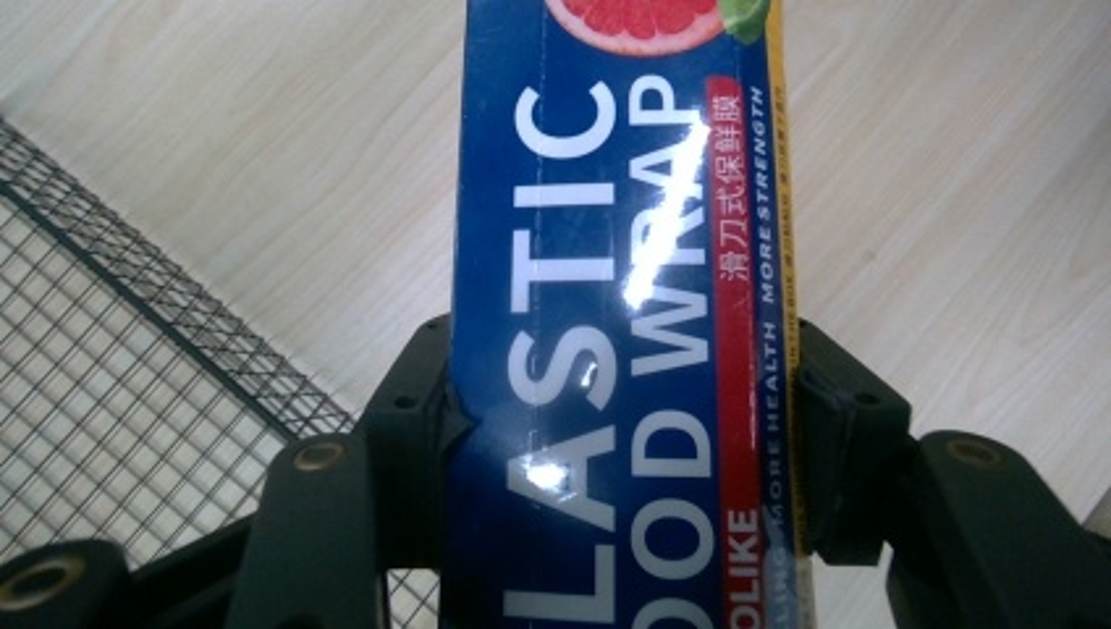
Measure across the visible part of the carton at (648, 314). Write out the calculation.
True span ≈ 4.8 cm
Edge pixels: (451, 314), (792, 314)
Apparent span = 792 - 451 = 341 px
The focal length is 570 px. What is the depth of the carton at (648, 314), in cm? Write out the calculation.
Depth = focal length · true span / apparent span = 570 · 4.8 / 341 = 8.0 cm
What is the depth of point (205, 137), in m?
0.27
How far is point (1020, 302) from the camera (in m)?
0.27
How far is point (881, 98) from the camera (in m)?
0.28
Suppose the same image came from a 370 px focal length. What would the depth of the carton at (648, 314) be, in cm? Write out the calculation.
Depth = focal length · true span / apparent span = 370 · 4.8 / 341 = 5.2 cm
